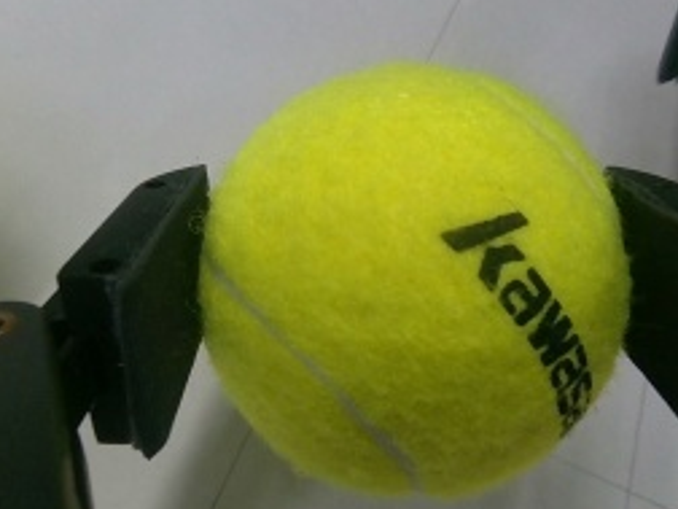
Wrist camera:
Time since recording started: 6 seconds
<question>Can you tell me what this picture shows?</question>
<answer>A bright yellow tennis ball with black lettering sits between two black gripper fingers, above a pale surface with thin lines.</answer>
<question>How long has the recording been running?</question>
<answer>6 seconds</answer>
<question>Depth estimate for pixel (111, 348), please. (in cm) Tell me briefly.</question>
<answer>7.6 cm from the camera.</answer>
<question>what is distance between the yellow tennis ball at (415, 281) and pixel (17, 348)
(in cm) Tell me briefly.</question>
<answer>Roughly 4.7 cm.</answer>
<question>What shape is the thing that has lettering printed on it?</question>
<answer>Round, like a sphere</answer>
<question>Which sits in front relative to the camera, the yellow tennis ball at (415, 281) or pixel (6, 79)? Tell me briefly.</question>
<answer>The yellow tennis ball at (415, 281).</answer>
